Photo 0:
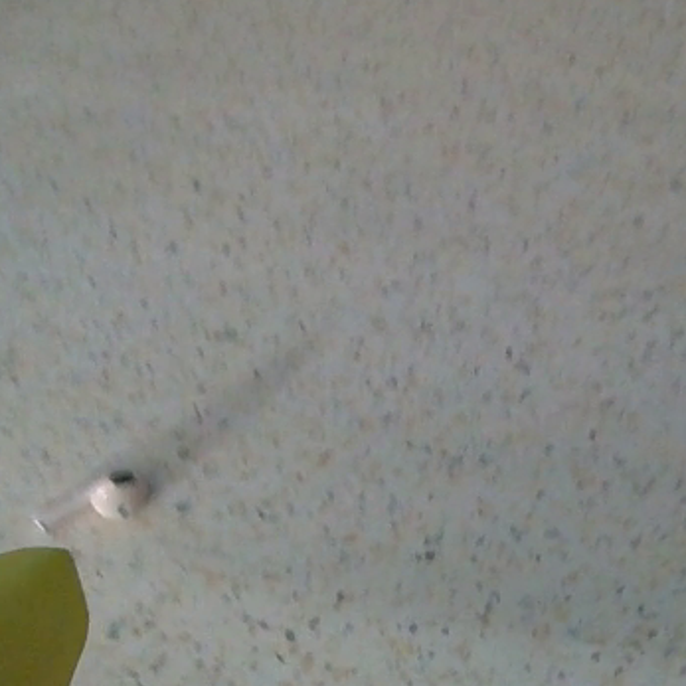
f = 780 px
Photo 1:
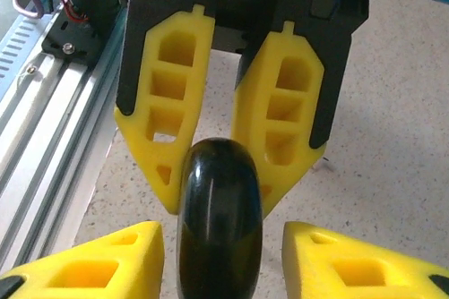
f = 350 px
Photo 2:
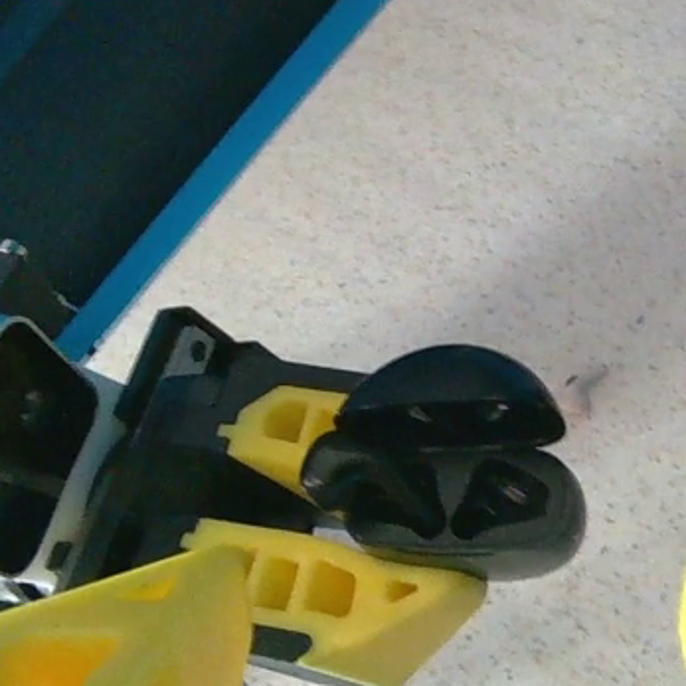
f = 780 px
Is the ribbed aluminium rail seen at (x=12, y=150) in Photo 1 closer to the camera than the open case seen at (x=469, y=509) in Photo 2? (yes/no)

no

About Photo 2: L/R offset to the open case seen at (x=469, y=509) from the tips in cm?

right 0.2 cm

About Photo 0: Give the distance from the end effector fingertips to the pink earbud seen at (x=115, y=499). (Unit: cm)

16.1 cm

